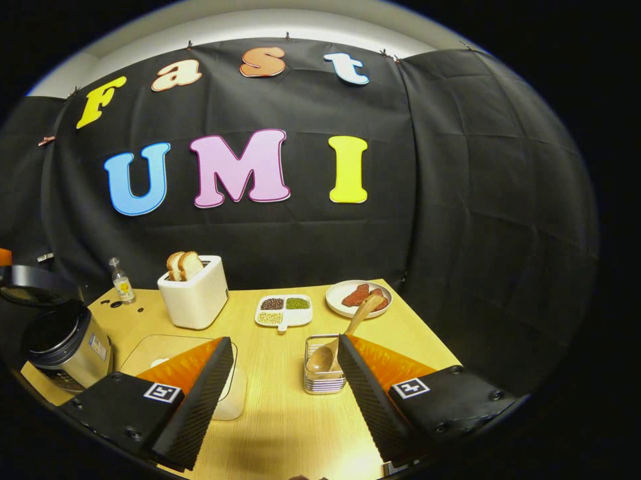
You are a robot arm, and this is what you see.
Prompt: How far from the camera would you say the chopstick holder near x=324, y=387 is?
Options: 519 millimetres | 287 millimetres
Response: 287 millimetres

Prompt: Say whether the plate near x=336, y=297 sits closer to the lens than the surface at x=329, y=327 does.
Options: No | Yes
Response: No

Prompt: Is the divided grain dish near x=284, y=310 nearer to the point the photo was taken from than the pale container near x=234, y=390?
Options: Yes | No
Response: No

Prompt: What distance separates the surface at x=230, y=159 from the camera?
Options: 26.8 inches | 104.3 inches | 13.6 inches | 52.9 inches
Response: 26.8 inches

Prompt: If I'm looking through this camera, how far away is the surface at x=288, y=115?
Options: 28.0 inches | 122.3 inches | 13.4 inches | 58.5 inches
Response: 28.0 inches

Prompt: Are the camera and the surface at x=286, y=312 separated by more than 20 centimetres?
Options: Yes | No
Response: Yes

